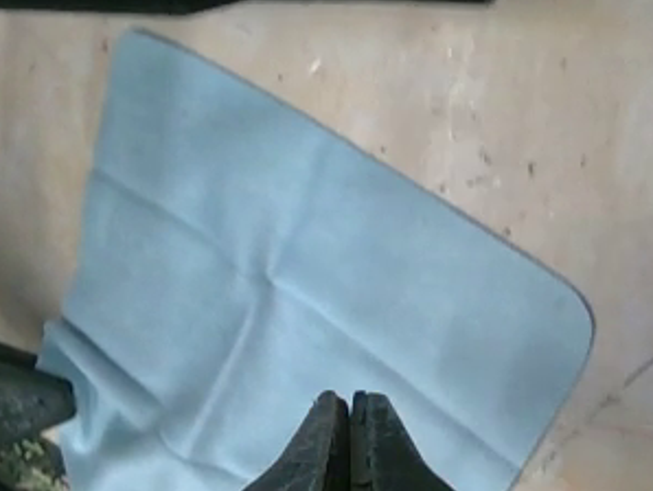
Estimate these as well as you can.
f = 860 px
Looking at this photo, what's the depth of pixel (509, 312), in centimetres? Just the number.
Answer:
16.1
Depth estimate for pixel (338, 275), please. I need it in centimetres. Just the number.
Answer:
18.4
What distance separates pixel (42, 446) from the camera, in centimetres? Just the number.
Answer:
29.3
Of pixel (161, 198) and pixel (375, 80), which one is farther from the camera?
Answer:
pixel (161, 198)
